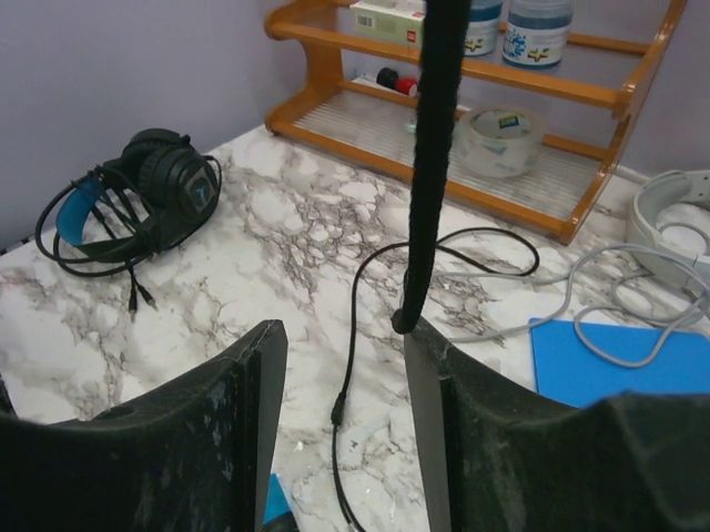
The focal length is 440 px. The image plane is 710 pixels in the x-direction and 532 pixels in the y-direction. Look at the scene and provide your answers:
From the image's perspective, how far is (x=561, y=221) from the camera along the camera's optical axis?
495 millimetres

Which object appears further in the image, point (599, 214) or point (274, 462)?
point (599, 214)

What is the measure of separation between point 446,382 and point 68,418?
1.466ft

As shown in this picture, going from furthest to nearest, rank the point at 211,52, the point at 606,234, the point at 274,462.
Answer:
the point at 211,52
the point at 606,234
the point at 274,462

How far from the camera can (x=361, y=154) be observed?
0.624 meters

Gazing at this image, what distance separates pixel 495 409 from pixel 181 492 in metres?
0.049

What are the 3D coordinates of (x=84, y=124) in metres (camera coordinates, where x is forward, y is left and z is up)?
(0.614, 0.391, 0.207)

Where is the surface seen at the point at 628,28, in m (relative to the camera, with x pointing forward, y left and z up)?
(0.490, -0.308, 0.275)

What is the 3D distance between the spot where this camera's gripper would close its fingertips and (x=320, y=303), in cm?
32.6

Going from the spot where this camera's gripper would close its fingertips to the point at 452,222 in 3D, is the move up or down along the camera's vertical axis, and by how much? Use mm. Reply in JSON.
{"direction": "up", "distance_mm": 78}

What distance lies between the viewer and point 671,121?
0.521 m

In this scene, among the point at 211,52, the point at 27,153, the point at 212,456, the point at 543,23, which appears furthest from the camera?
the point at 211,52

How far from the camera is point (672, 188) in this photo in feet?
1.678

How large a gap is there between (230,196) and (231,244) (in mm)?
102

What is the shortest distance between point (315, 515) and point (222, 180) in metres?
0.483

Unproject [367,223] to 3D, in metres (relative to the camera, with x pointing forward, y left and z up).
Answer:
(0.555, -0.012, 0.058)

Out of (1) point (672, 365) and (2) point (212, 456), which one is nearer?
(2) point (212, 456)

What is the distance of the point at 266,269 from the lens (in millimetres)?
514

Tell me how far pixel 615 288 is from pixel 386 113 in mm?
458

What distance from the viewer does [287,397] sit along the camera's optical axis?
1.314ft

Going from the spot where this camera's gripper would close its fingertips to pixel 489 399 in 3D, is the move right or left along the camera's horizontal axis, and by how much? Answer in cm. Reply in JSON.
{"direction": "right", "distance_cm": 2.9}

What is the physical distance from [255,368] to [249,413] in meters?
0.011

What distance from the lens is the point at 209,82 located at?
701 millimetres

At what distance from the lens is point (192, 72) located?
676mm

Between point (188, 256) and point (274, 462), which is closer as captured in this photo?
point (274, 462)

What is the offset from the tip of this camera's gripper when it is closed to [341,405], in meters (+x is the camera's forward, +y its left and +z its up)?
(0.229, 0.009, -0.099)

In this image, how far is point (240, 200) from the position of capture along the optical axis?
2.004 ft
